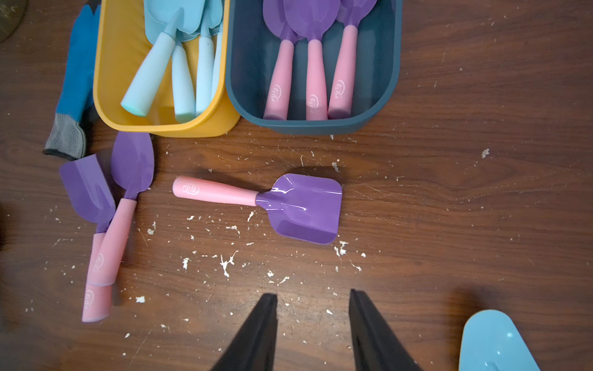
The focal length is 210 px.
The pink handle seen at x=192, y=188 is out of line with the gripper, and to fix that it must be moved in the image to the right.
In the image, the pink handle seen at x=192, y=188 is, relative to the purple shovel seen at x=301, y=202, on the left.
